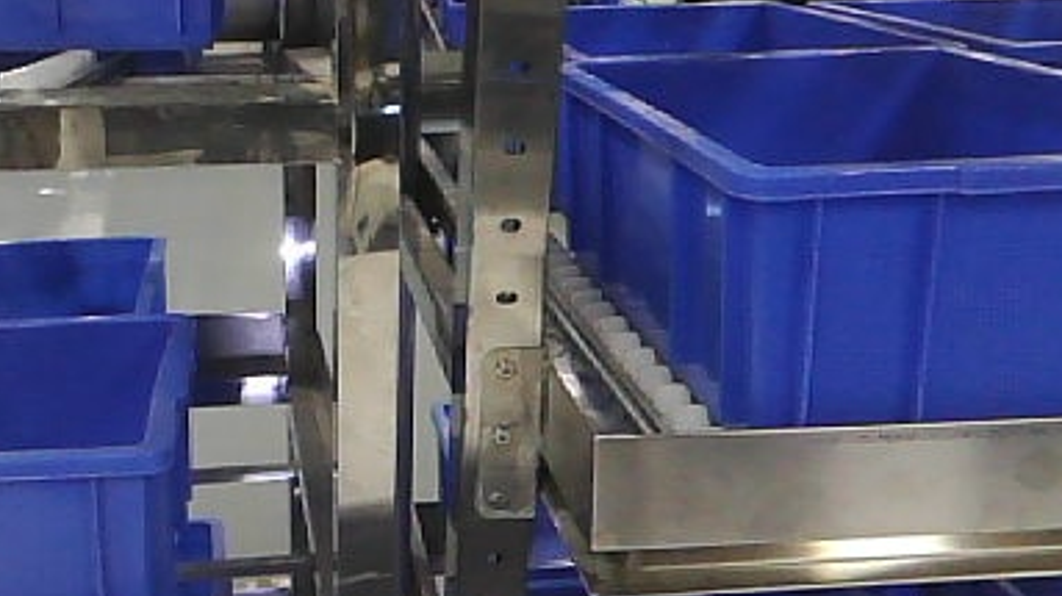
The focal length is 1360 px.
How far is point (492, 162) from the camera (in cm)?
81.0
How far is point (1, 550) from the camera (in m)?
0.857
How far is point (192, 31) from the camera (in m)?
1.145
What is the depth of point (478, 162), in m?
0.808
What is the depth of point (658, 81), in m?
1.151
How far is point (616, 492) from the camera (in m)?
0.756
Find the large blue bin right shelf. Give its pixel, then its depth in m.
(872, 228), 0.746 m
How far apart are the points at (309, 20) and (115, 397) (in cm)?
49.1
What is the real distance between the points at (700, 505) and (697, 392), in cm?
11.1
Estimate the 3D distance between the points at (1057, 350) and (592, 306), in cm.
37.6
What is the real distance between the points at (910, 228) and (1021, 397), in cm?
12.9
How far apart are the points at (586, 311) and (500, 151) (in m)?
0.298
